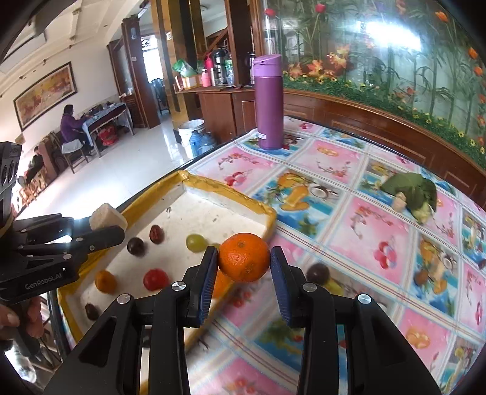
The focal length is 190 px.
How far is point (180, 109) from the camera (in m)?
1.893
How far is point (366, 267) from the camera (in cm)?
19.0
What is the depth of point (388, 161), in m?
0.326
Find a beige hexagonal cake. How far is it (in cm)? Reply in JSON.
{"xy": [104, 218], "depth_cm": 13.6}
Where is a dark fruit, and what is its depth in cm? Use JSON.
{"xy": [318, 272], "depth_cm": 18.1}
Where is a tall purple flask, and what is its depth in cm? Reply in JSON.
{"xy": [268, 102], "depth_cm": 34.9}
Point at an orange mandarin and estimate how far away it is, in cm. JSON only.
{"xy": [244, 256], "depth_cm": 10.8}
